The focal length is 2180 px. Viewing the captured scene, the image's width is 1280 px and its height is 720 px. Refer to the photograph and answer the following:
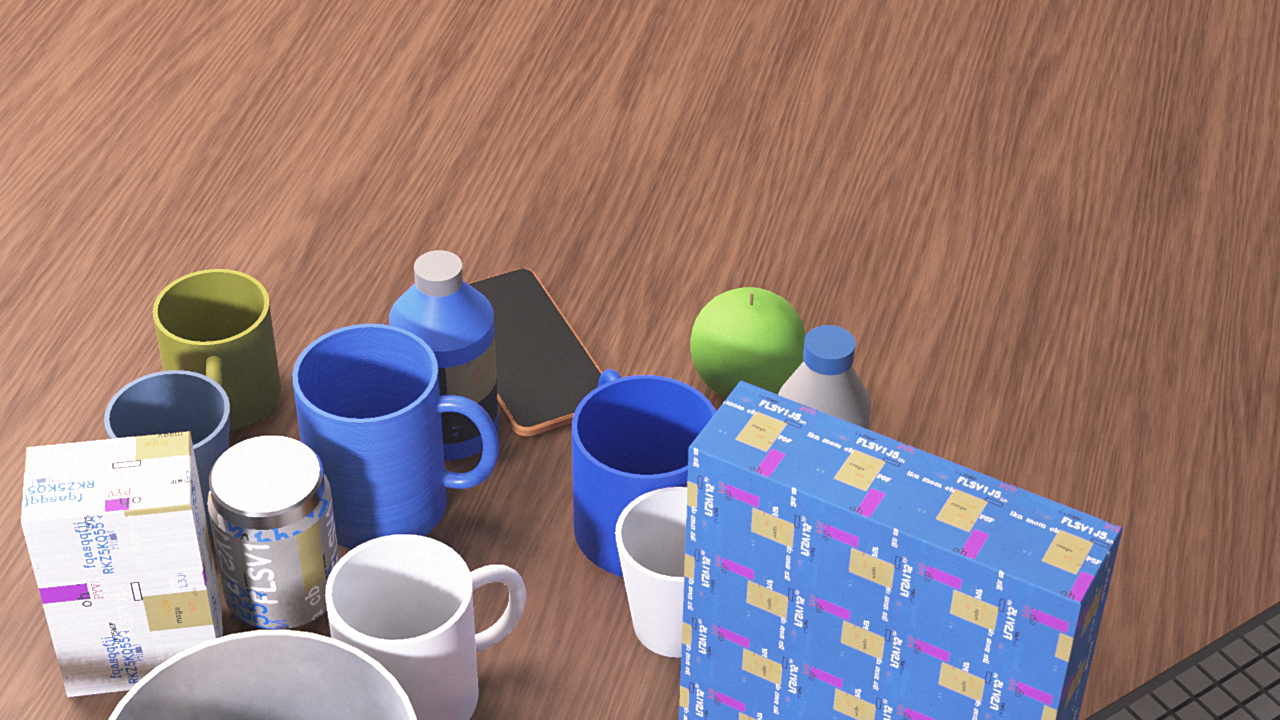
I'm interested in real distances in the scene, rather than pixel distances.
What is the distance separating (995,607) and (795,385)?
311 mm

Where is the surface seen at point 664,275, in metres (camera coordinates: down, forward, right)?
(-0.061, 1.580, 0.018)

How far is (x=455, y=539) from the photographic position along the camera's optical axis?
1388mm

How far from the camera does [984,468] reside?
4.723 ft

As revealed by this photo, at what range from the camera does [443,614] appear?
1296mm

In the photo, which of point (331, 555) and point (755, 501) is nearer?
point (755, 501)

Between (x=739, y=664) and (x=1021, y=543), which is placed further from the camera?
(x=739, y=664)

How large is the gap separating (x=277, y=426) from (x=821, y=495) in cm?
53.7

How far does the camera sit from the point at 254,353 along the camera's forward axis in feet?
4.688

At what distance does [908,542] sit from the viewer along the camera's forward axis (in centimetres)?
102.3

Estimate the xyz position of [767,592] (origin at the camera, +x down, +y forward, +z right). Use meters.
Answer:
(0.117, 1.099, 0.064)

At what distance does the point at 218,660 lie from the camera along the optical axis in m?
1.210

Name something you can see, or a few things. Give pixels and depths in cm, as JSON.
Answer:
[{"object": "box", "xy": [120, 556], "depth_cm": 121.8}, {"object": "mug", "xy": [388, 451], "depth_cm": 132.3}]

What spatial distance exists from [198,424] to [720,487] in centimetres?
45.3

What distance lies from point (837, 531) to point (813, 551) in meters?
0.023

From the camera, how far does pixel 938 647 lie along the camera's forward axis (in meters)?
1.058

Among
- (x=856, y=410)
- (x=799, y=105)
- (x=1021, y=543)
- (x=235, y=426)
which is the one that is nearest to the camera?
(x=1021, y=543)

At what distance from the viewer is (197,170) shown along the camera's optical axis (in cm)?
166.5
